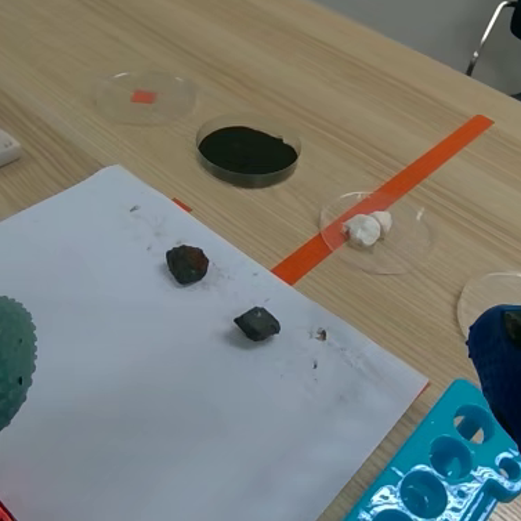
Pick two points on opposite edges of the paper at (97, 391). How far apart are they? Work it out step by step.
Actual span: about 21.5 cm
Endpoints: (4, 504), (223, 240)
Span in the image = sqrt((223 - 4)^2 + (504 - 240)^2) = 343 px
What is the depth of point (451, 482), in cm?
22.8
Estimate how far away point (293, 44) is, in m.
0.599
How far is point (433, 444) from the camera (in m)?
0.236
